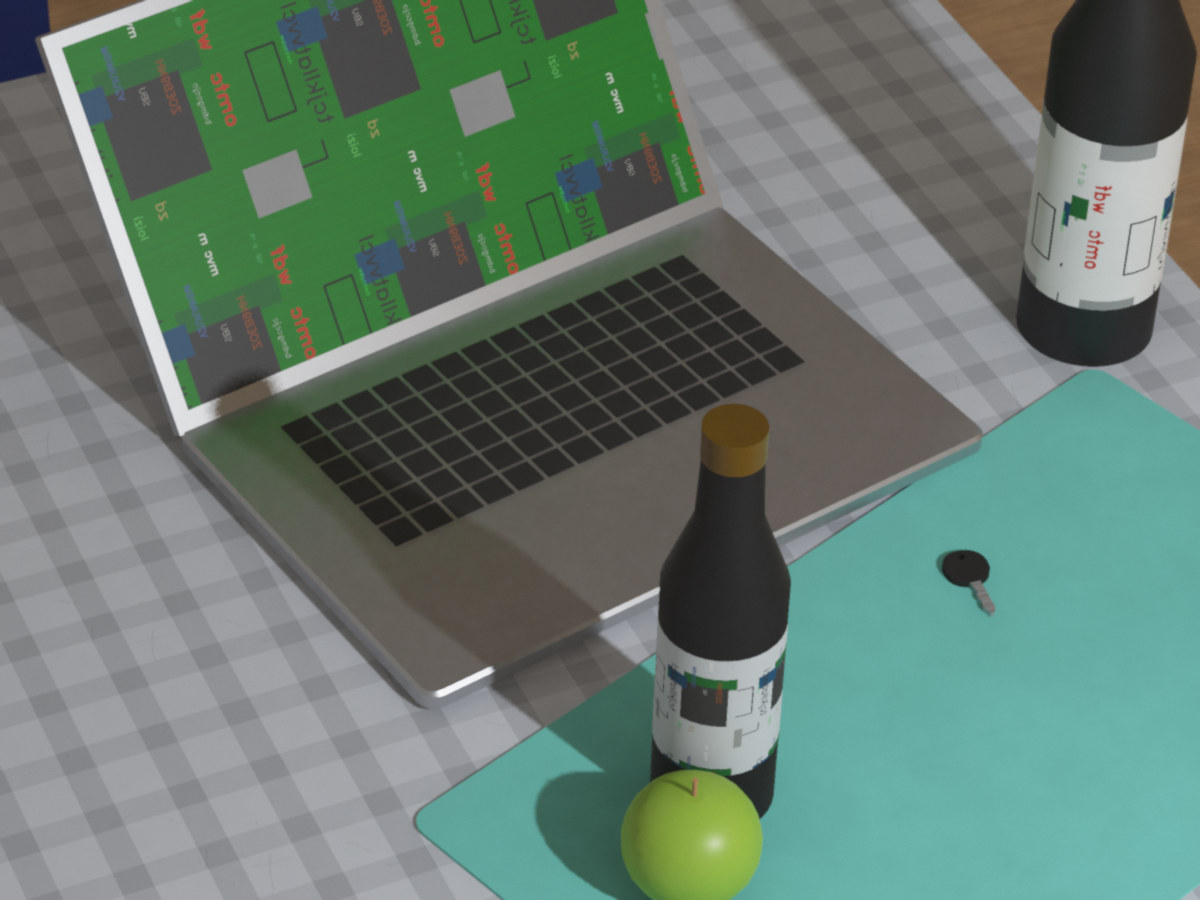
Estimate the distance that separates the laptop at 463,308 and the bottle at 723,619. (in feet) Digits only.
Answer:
1.4
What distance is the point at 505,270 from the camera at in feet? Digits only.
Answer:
6.7
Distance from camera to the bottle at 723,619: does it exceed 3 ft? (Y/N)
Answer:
Y
